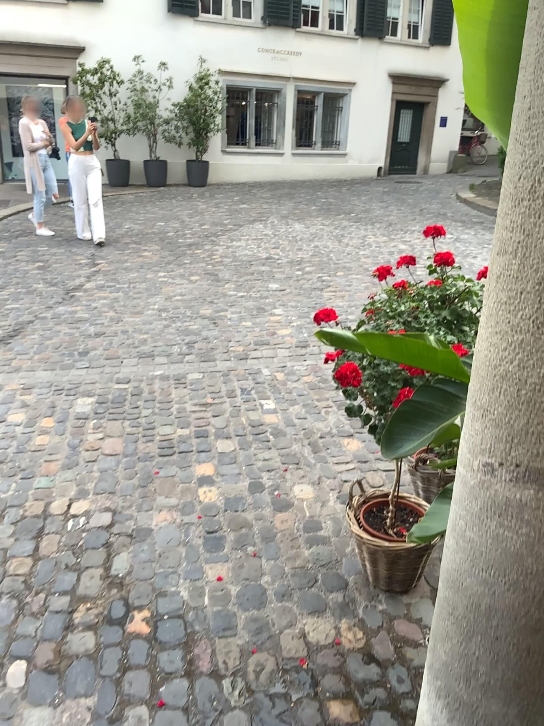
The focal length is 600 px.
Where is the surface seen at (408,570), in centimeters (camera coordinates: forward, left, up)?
(205, -46, -73)

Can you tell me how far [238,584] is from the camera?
2.14m

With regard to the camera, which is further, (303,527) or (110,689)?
(303,527)

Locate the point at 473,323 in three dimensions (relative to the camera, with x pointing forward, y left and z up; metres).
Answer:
(1.98, -0.66, 0.10)

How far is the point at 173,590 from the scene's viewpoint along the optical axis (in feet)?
6.90

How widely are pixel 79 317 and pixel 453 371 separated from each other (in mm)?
4220

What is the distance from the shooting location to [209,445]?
10.1 feet

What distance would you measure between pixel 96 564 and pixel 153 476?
0.63 meters

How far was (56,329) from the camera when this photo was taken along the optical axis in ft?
15.6

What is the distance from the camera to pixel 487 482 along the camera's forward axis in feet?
3.11

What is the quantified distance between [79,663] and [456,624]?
1.25 m

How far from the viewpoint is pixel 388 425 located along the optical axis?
1418mm

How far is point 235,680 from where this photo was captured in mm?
1765

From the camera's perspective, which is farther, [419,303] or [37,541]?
[37,541]

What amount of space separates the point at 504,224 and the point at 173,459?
7.73 feet

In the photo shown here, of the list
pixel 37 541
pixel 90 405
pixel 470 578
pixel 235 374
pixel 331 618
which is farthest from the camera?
pixel 235 374

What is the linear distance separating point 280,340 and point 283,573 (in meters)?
2.46

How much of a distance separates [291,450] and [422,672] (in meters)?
1.89

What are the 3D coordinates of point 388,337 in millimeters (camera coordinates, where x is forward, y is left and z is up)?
(1321, -256, 38)

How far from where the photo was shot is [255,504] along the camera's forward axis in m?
2.59

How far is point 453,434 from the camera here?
171 centimetres

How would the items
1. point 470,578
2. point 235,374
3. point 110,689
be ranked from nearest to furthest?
point 470,578 → point 110,689 → point 235,374

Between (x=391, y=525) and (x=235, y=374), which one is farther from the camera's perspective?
(x=235, y=374)
